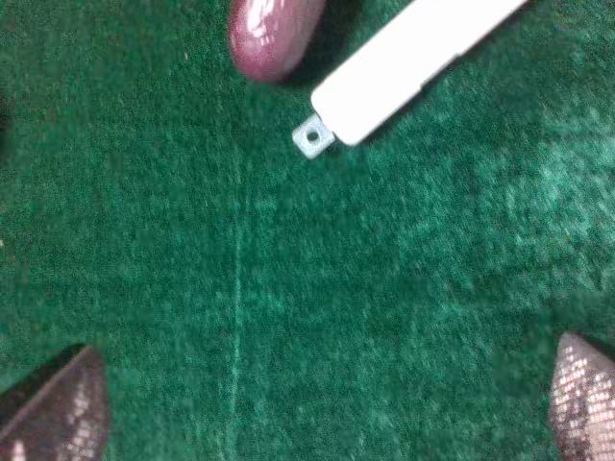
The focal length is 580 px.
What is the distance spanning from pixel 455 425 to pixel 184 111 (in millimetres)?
258

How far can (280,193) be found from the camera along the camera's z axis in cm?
35.5

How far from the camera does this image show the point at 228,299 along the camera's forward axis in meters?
0.369

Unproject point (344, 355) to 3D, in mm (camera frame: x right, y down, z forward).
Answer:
(22, 79, 371)

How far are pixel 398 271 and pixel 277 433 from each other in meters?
0.133

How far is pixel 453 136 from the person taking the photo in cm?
34.1

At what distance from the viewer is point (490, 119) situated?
0.338 meters

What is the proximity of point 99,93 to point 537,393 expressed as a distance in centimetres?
32.3

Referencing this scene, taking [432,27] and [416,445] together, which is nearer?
[432,27]

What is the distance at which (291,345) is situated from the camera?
14.63 inches

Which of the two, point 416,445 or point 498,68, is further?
point 416,445

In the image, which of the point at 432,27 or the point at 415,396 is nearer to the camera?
the point at 432,27

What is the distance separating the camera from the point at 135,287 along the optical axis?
370 mm

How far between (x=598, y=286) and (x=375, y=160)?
15.3 cm

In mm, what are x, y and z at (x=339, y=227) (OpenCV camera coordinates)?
(18, -2, 356)

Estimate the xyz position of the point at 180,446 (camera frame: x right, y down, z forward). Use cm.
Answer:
(-8.5, 14.1, 38.6)

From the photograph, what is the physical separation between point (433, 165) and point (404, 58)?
0.065 meters

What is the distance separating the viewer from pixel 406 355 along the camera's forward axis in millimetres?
368

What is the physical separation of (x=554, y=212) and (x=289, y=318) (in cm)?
17.1

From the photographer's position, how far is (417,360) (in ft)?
1.208

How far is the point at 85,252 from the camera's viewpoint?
368 millimetres
